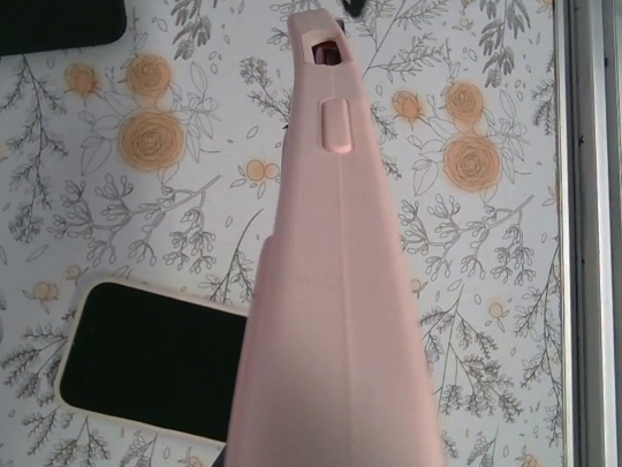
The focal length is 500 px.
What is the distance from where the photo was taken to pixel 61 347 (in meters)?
0.283

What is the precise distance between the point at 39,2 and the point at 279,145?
0.168 m

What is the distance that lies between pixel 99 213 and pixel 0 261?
0.197 ft

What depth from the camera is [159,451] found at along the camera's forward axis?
0.283 meters

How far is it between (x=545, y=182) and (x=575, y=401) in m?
0.142

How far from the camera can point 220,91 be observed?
31.0 centimetres

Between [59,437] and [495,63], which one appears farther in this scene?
[495,63]

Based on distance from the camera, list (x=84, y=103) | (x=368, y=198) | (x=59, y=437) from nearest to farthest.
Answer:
(x=368, y=198), (x=59, y=437), (x=84, y=103)

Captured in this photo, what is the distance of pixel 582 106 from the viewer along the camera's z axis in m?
0.337

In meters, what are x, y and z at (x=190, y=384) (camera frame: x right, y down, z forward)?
(-0.067, 0.084, 0.278)

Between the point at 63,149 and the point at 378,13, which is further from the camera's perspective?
the point at 378,13

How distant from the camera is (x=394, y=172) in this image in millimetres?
317

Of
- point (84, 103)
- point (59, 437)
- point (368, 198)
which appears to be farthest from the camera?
point (84, 103)

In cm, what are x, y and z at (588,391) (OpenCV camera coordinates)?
(17.7, 10.1, 31.6)

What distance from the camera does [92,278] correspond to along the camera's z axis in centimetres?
28.9

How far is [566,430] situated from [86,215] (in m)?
0.323

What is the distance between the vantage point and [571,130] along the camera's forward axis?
33.5 cm

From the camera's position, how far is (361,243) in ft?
0.209

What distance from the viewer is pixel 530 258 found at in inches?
12.68

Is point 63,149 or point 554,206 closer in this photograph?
point 63,149

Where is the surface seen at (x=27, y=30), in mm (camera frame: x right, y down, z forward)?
(-170, -121, 295)

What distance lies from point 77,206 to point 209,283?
8.9cm

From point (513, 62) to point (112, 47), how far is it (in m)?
0.262
